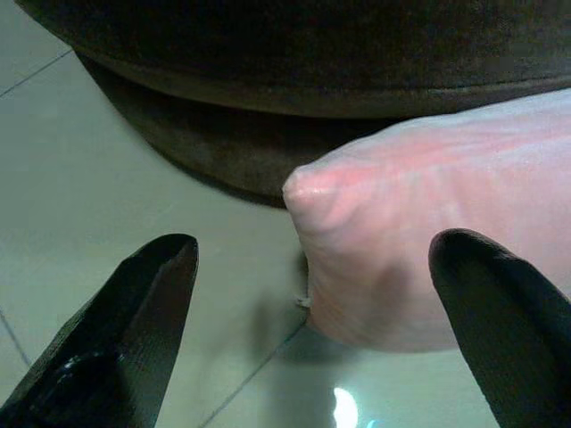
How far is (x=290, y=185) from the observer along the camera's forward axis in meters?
0.15

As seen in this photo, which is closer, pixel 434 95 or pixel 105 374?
pixel 105 374

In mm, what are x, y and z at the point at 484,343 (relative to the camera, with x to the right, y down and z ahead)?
(42, 28, 78)

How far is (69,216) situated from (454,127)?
0.42m

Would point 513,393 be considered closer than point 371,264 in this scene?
Yes

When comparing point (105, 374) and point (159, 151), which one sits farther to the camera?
point (159, 151)

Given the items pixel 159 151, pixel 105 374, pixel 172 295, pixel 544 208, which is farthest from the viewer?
pixel 159 151

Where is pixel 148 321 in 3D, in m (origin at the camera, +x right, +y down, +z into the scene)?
(-0.026, 0.020, 0.068)

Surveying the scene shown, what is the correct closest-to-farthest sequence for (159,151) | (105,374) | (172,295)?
(105,374), (172,295), (159,151)

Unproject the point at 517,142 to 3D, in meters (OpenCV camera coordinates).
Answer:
(0.102, -0.032, 0.162)

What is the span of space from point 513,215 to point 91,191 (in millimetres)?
430

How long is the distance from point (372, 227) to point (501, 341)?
0.08 m

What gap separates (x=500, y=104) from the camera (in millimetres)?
186

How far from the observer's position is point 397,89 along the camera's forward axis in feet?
0.60

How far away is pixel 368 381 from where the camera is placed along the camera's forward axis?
0.32 m

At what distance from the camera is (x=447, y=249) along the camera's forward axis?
95 mm

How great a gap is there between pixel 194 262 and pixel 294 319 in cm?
27.1

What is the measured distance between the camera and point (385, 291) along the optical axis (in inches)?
6.60

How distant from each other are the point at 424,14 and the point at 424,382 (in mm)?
289

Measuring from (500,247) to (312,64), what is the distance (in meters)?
0.12

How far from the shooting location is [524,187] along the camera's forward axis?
0.16 metres

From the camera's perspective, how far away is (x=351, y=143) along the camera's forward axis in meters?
0.17

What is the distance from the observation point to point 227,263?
1.230 feet
